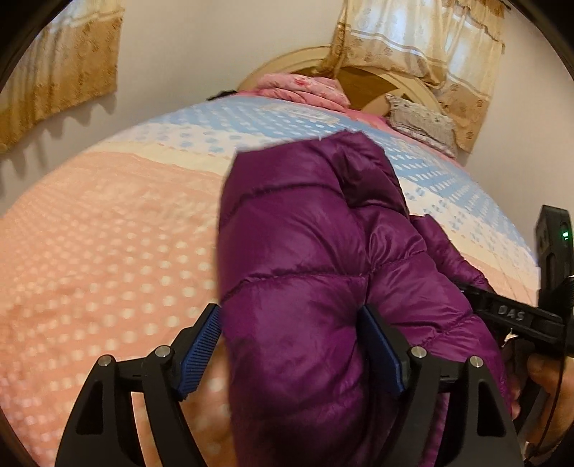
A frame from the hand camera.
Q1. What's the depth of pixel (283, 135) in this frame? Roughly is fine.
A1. 51 cm.

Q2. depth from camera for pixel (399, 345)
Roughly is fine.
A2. 8 cm.

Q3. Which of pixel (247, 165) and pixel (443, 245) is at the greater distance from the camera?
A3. Pixel (443, 245).

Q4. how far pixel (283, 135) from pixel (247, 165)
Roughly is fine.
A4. 41 cm.

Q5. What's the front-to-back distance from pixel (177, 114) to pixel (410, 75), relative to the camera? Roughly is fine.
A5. 49 cm.

